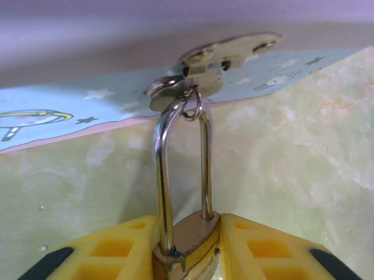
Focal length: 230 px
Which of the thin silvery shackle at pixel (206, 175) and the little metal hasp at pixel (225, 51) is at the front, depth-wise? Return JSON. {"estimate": "little metal hasp"}
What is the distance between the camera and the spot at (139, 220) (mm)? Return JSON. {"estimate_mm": 82}
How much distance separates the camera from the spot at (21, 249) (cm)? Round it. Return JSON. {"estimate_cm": 8}
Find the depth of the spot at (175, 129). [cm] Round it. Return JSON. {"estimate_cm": 11}
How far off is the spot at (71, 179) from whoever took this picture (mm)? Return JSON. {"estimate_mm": 87}
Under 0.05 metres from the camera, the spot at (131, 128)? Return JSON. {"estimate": false}
